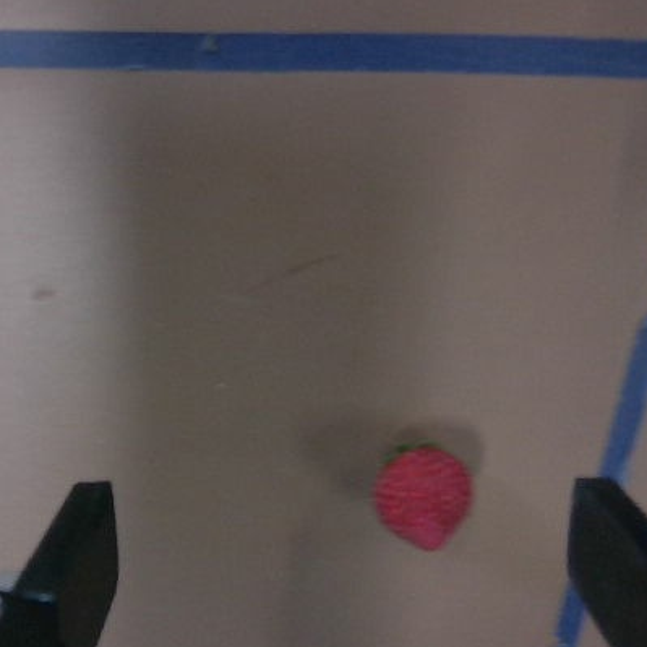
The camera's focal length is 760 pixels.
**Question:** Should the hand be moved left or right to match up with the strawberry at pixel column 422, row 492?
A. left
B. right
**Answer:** B

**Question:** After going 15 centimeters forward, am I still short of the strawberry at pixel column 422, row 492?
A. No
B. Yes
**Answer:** A

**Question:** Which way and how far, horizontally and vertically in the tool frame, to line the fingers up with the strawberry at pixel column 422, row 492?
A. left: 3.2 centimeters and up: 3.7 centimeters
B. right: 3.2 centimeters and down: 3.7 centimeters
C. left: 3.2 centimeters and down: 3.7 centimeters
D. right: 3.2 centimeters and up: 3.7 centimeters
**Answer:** B

